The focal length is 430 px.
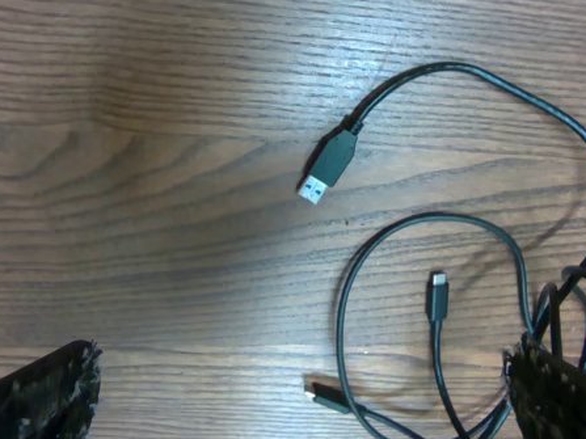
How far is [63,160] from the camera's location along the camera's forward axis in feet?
0.692

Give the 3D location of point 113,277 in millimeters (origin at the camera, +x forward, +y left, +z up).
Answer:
(231, 96, -31)

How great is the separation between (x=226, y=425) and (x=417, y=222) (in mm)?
171

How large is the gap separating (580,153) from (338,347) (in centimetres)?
17.5

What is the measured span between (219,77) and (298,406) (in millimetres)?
199

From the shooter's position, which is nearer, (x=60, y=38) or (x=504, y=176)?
(x=60, y=38)

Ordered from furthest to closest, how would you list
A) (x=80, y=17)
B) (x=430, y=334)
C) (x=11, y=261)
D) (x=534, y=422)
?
(x=430, y=334), (x=11, y=261), (x=80, y=17), (x=534, y=422)

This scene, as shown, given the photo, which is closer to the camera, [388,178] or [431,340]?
[388,178]

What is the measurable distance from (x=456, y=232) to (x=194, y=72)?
164mm

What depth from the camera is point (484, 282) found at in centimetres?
25.0

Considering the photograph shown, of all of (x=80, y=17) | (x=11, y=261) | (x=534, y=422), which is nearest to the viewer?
(x=534, y=422)

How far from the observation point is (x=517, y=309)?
10.16 inches

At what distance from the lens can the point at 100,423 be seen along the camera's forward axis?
0.259 metres

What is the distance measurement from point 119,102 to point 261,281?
116 millimetres

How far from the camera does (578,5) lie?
0.678 ft

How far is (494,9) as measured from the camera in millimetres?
204

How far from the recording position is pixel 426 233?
0.779 feet

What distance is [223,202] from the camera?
0.733 ft

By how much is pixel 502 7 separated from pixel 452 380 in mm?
219

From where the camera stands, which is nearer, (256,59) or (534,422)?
(534,422)

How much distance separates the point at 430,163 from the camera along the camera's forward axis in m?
0.225

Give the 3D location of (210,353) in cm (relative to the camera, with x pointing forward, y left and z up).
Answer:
(25.0, 4.8, -7.8)

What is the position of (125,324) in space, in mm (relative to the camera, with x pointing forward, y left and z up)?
(240, 93, -58)
